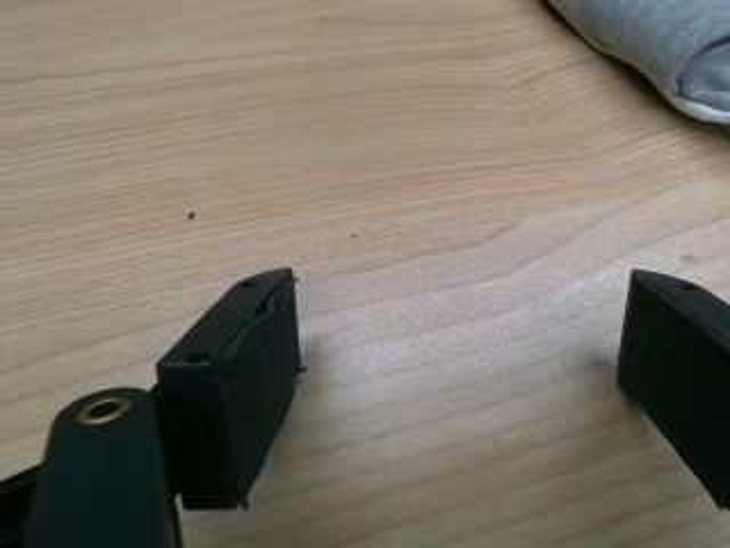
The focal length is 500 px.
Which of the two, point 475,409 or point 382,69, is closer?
point 475,409

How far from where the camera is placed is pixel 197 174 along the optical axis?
0.137 m

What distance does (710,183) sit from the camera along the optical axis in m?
0.121

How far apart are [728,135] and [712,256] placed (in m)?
0.043

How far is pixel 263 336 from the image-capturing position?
3.03 inches

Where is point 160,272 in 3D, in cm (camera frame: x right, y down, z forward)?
(-4.8, 0.0, 12.3)

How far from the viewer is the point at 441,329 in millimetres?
108

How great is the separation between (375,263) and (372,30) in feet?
0.293

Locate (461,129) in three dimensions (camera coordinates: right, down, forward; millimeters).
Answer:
(27, -41, 138)

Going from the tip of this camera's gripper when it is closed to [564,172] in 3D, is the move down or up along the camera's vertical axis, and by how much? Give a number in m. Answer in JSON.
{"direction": "up", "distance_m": 0.035}

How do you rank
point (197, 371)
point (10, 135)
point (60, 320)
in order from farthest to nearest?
point (10, 135) → point (60, 320) → point (197, 371)

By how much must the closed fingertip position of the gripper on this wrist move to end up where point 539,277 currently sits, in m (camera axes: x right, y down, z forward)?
(0.021, -0.007, 0.000)

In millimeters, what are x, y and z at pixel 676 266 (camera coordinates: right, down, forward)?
(74, -2, 111)

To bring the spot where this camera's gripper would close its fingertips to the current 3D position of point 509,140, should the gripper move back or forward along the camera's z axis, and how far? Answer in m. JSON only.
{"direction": "forward", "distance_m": 0.022}

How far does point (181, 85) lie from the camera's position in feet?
0.513

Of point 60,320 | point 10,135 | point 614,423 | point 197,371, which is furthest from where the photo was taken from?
point 10,135

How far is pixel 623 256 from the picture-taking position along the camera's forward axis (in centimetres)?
11.3

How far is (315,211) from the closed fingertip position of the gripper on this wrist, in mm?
43

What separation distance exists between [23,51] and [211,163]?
0.283ft

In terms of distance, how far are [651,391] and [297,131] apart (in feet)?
0.362

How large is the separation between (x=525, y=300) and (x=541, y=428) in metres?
0.029

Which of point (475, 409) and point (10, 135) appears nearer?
point (475, 409)

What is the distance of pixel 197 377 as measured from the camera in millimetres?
65

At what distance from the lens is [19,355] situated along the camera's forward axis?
0.115 meters

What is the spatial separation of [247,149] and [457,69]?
6.8 centimetres

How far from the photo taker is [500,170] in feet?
0.425

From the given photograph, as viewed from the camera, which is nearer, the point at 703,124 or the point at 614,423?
the point at 614,423
